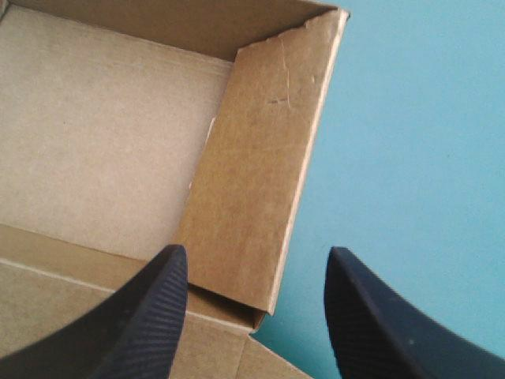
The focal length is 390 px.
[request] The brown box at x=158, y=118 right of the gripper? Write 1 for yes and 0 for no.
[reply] 0
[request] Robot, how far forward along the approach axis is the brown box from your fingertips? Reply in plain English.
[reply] That'd be 21.2 cm.
